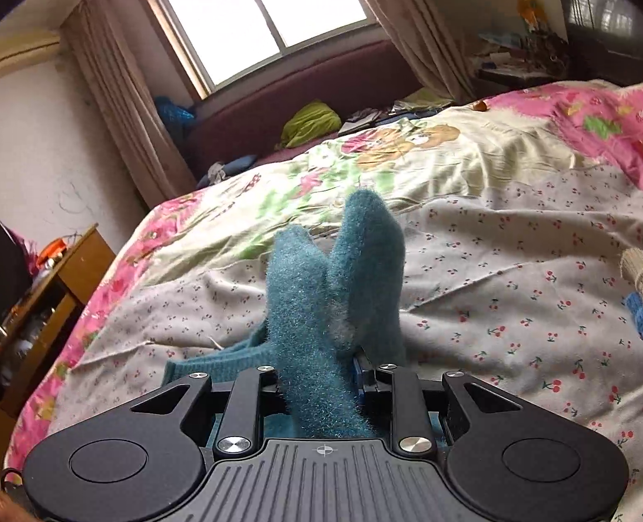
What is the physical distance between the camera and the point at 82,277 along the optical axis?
114.2 cm

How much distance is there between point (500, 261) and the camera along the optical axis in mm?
330

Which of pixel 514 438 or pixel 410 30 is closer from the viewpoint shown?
pixel 514 438

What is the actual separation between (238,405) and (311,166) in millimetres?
868

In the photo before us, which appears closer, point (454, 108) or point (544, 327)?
point (544, 327)

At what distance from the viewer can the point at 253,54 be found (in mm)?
1887

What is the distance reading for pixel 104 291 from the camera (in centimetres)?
82.5

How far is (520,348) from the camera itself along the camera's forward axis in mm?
235

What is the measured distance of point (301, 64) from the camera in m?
1.787

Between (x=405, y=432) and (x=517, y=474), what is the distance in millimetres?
27

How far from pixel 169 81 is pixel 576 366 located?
2.618 m

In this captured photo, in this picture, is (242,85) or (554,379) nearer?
(554,379)

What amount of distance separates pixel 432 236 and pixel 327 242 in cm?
16.0

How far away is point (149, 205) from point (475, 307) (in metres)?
2.401

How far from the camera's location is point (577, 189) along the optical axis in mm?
339

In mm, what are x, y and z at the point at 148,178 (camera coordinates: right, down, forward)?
(-1295, -637, 2015)

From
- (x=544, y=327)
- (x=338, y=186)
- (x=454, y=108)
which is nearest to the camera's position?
(x=544, y=327)

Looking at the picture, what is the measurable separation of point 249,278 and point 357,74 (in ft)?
5.534

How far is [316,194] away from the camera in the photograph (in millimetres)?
661

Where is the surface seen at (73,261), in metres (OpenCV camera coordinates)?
(-1.169, -0.022, 1.117)

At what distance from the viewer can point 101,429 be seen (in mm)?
47

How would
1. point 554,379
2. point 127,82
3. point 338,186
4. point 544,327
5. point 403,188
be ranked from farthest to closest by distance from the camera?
point 127,82 → point 338,186 → point 403,188 → point 544,327 → point 554,379

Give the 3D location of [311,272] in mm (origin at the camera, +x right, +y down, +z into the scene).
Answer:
(-4, 5, 126)
